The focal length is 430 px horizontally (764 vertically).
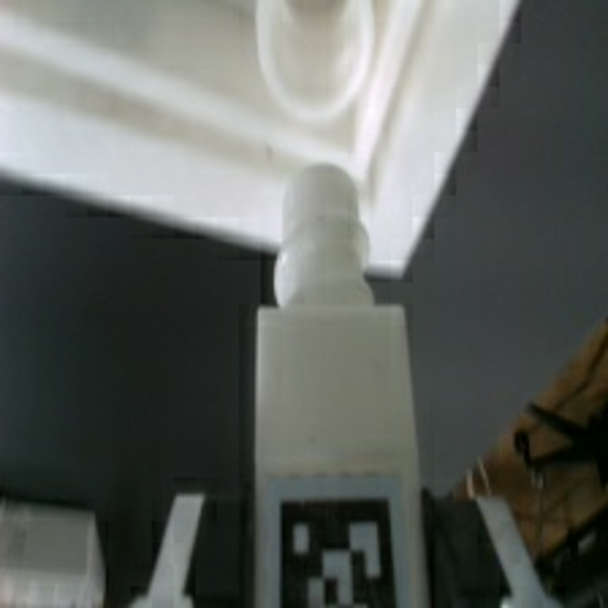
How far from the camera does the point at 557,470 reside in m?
1.623

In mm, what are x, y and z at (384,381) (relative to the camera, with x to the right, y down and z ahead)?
(14, 9, 79)

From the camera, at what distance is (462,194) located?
7.52 inches

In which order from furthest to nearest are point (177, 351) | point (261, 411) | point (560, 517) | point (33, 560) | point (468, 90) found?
point (560, 517) → point (33, 560) → point (177, 351) → point (468, 90) → point (261, 411)

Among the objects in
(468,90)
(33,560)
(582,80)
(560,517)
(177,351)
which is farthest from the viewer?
(560,517)

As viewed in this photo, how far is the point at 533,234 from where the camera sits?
20.6cm

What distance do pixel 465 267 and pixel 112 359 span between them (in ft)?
0.652

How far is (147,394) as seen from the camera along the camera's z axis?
27.4cm

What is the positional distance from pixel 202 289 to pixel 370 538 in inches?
6.45

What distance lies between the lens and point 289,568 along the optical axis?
0.071 m

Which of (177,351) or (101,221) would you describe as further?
(177,351)

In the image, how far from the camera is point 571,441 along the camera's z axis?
4.855 ft

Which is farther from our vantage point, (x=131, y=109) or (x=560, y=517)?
(x=560, y=517)

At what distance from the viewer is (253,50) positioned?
141 mm

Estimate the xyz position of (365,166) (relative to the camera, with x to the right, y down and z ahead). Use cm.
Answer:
(2.0, -2.6, 14.9)

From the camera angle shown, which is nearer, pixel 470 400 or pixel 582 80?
pixel 582 80

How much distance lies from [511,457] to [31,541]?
161.3cm

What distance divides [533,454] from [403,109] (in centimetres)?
171.8

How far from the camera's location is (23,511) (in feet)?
1.169

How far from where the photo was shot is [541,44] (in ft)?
0.511

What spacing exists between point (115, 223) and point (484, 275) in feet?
0.589

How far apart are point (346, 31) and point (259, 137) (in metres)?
0.034

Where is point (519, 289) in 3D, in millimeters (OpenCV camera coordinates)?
(111, -3, 225)
